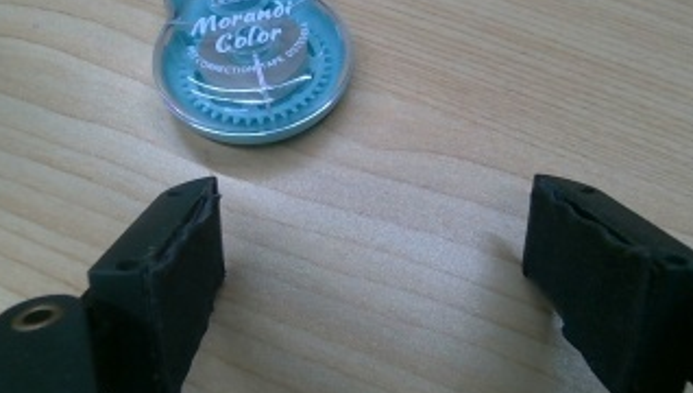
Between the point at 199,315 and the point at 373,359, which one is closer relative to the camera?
the point at 199,315

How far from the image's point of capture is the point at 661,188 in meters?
0.121

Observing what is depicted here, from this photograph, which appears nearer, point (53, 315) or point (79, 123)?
point (53, 315)

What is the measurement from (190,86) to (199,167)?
20 mm

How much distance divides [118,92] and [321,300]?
0.081 meters

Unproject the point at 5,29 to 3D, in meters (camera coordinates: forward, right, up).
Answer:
(0.139, -0.105, 0.051)

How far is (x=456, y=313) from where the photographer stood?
105 mm

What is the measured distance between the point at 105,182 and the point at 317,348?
6.6 centimetres

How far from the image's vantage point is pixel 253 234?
111mm

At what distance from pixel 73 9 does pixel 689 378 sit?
175 mm

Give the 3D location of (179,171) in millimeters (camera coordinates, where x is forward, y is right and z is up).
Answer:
(118, -42, 6)

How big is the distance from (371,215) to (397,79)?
4.3 centimetres

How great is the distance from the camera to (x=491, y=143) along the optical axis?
0.125 m

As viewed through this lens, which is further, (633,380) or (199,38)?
(199,38)

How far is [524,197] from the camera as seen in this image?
0.118 meters

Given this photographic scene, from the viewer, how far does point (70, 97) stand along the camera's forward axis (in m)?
0.128

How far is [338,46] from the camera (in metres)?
0.125

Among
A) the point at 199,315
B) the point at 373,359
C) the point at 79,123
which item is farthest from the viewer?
the point at 79,123

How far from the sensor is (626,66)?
0.139 m

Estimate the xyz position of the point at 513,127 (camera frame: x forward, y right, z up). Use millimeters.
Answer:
(127, 45, 18)

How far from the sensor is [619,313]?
6.9 cm

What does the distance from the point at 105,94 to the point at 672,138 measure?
0.155 metres

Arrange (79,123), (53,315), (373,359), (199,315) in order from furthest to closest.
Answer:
1. (79,123)
2. (373,359)
3. (199,315)
4. (53,315)
